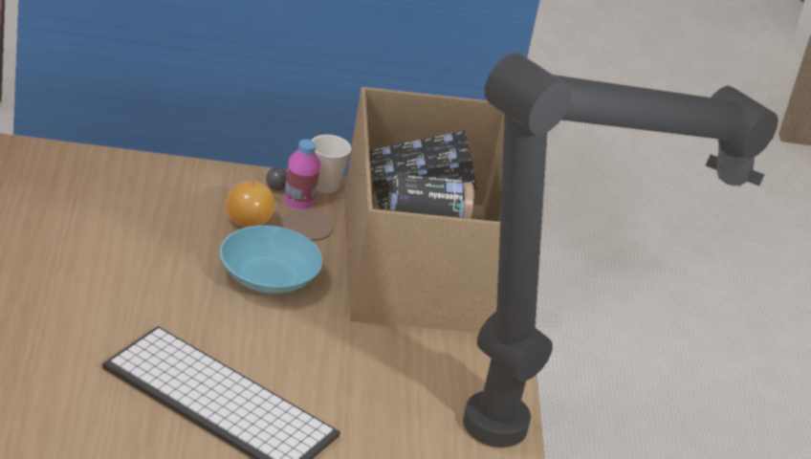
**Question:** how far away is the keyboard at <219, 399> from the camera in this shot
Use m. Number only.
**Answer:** 2.74

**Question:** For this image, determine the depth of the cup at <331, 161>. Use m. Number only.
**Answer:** 3.22

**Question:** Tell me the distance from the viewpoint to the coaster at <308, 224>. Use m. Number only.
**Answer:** 3.18

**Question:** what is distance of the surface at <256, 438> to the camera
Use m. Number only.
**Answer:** 2.68

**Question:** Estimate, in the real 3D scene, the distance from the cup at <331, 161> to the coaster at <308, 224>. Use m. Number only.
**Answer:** 0.13

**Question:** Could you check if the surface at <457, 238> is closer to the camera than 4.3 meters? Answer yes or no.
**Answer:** yes

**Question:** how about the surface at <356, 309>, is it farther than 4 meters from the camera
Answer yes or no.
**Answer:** no

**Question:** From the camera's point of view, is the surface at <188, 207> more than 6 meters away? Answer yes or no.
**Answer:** no

